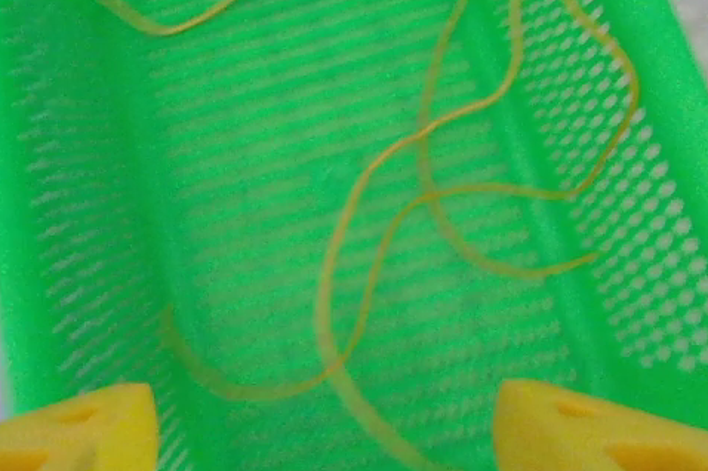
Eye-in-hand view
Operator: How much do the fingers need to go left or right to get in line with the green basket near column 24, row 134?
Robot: Left: 0.120 m.
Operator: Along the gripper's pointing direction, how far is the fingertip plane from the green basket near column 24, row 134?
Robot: Around 0.153 m.
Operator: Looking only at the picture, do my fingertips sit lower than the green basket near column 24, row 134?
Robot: Yes.
